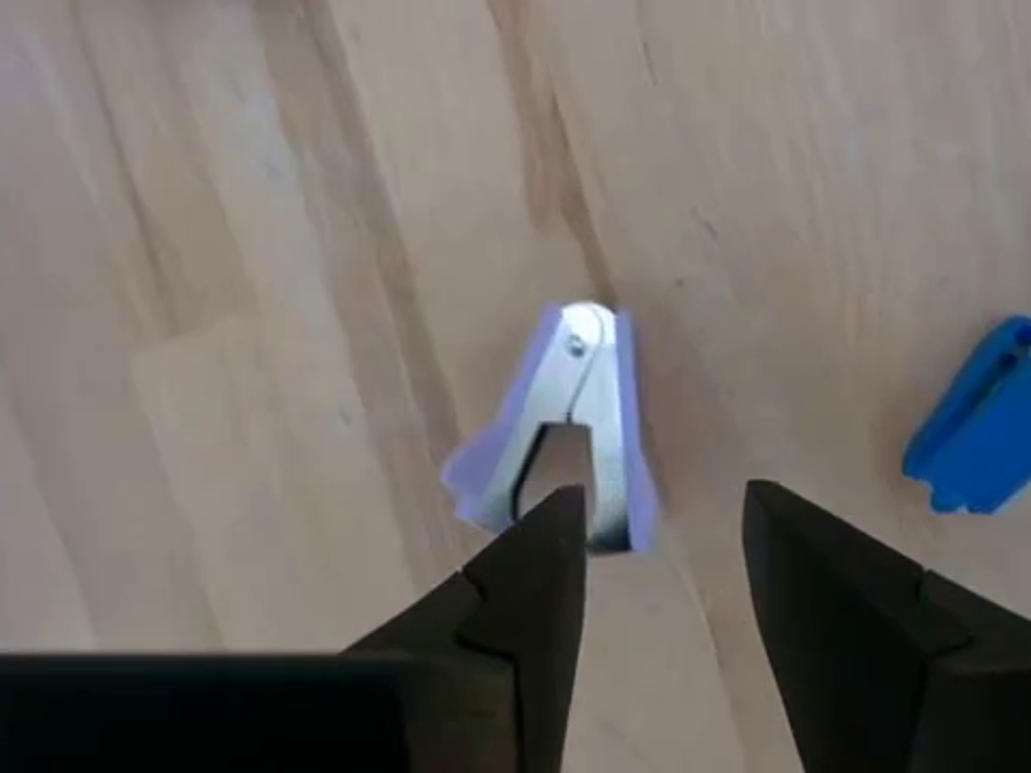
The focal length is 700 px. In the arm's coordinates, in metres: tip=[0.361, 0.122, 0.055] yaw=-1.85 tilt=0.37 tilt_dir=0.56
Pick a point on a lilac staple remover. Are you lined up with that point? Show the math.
Lilac staple remover: pixel (606, 396)
Where the gripper would land: (706, 445)
Error right in the picture ~ -0.020 m
Error up in the picture ~ 0.013 m
Picture right, in the arm's axes = (cos(yaw), sin(yaw)) = (cos(-1.85), sin(-1.85)) = (-0.276, -0.961)
Picture up, in the arm's axes = (-sin(yaw), cos(yaw)) = (0.961, -0.276)
Move = error right * picture right + error up * picture up = -0.020 * (-0.276, -0.961) + 0.013 * (0.961, -0.276) = (0.018, 0.016) m
Goal = tip + move = (0.361, 0.122) + (0.018, 0.016) = (0.379, 0.138) m
Distance to move = sqrt(0.018**2 + 0.016**2) = 0.024 m
Lined up (within 0.02 m)? 0.024 >= 0.02, so no
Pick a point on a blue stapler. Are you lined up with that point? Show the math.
Blue stapler: pixel (1008, 413)
Where the gripper would land: (706, 445)
Error right in the picture ~ 0.056 m
Error up in the picture ~ 0.013 m
Picture right, in the arm's axes = (cos(yaw), sin(yaw)) = (cos(-1.85), sin(-1.85)) = (-0.276, -0.961)
Picture up, in the arm's axes = (-sin(yaw), cos(yaw)) = (0.961, -0.276)
Move = error right * picture right + error up * picture up = 0.056 * (-0.276, -0.961) + 0.013 * (0.961, -0.276) = (-0.003, -0.057) m
Goal = tip + move = (0.361, 0.122) + (-0.003, -0.057) = (0.358, 0.065) m
Distance to move = sqrt((-0.003)**2 + (-0.057)**2) = 0.057 m
Lined up (within 0.02 m)? 0.057 >= 0.02, so no
